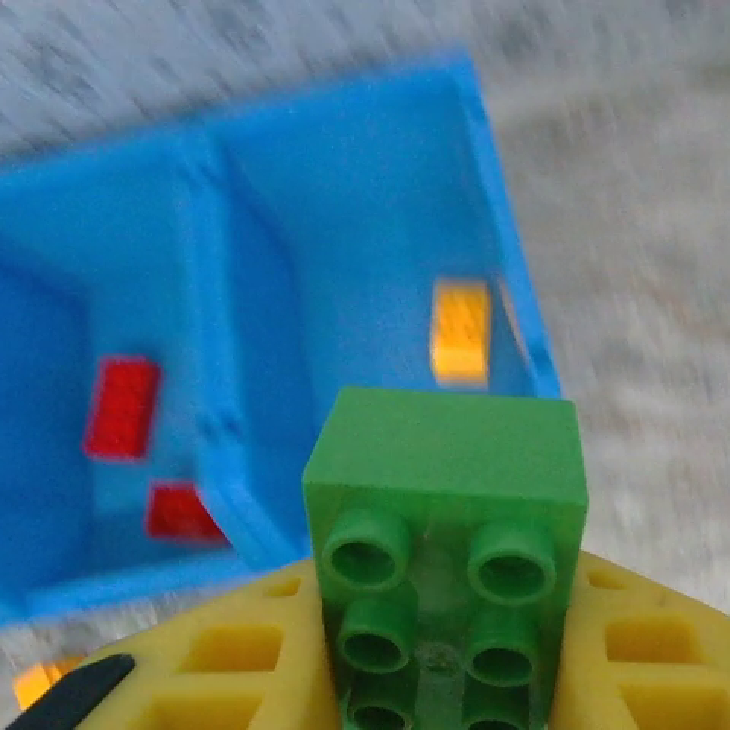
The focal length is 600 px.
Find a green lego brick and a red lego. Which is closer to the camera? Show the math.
Green lego brick: pixel (447, 498), depth ≈ 6.7 cm
Red lego: pixel (122, 409), depth ≈ 37.2 cm
Compare the depths: 6.7 < 37.2
Answer: green lego brick
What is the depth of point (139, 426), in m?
0.38
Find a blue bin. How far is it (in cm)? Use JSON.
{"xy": [260, 247], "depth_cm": 34.9}
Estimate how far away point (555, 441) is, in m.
0.07
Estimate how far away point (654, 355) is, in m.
0.36
